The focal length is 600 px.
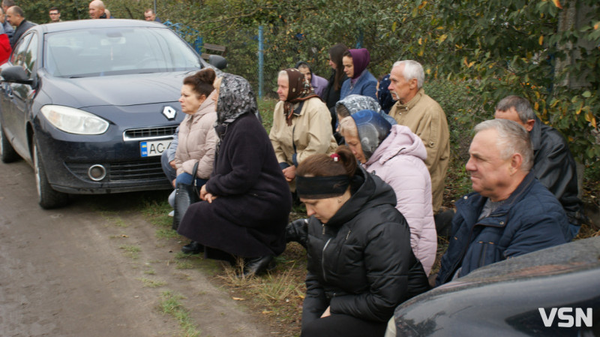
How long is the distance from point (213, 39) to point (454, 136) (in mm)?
6603

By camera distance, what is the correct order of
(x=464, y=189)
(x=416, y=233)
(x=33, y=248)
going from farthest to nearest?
(x=464, y=189) > (x=33, y=248) > (x=416, y=233)

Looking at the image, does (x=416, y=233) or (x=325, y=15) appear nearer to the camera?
(x=416, y=233)

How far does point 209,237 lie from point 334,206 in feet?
5.68

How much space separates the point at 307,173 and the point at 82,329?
1.98 m

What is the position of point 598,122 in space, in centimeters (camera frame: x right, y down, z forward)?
(234, -36, 473)

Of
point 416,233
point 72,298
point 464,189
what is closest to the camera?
point 416,233

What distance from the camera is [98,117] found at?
5.90 m

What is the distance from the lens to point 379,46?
9.42m

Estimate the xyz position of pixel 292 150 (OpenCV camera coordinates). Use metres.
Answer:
(-0.07, -0.17, 5.77)

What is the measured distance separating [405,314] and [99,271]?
11.1 feet

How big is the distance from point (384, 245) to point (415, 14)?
3.09 m

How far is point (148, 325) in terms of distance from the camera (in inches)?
157

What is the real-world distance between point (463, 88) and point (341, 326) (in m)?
4.46

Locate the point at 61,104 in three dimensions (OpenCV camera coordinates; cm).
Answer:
(-238, -63, 600)

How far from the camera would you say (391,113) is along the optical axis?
208 inches

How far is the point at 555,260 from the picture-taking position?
213cm

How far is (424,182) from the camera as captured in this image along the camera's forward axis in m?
3.63

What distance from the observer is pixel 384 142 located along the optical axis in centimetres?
376

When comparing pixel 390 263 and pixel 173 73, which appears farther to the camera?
pixel 173 73

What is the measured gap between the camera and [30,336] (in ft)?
12.8

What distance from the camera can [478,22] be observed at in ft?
15.8

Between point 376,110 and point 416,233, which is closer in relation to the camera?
point 416,233
